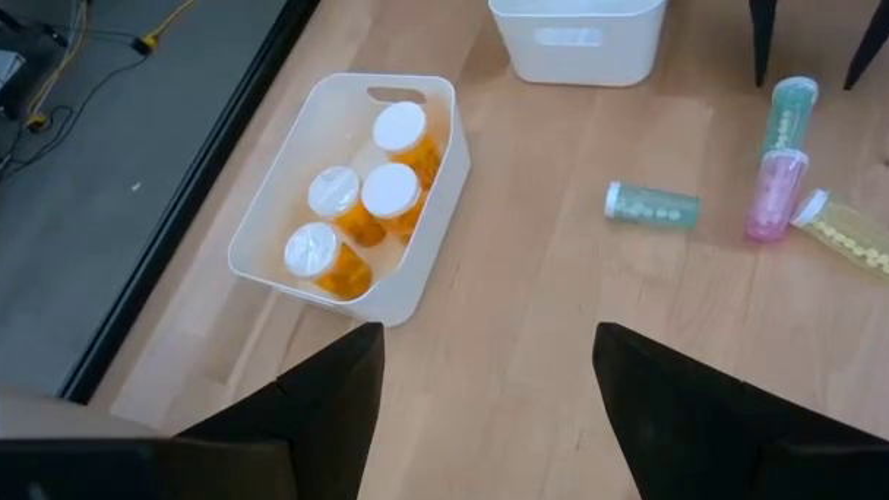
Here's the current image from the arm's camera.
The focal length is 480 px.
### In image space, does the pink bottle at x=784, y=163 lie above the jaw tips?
yes

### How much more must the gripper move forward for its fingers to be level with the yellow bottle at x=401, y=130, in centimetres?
about 30.0 centimetres

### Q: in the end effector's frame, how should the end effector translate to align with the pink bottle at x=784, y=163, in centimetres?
22.7 centimetres right, 1.3 centimetres up

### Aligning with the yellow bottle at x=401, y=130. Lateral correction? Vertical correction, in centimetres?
4.5 centimetres left, 2.9 centimetres up

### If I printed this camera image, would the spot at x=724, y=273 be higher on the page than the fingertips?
yes

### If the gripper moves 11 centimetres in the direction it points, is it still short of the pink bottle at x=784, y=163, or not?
yes

